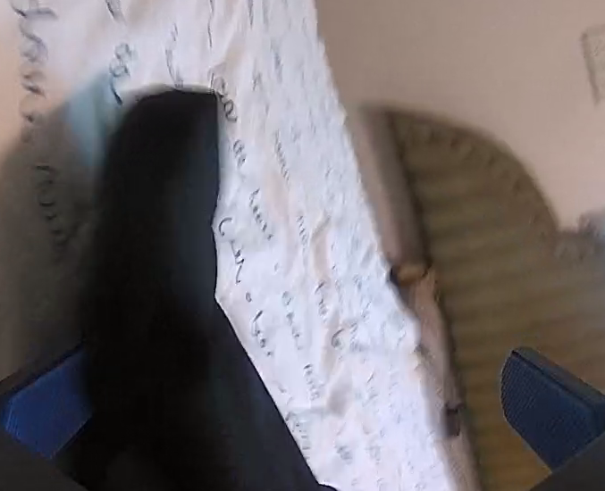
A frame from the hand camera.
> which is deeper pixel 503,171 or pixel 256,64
Pixel 503,171.
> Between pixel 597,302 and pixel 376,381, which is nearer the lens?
Pixel 376,381.
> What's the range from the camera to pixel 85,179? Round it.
23 cm.
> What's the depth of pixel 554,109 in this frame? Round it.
142 cm.
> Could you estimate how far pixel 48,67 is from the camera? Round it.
21 cm.
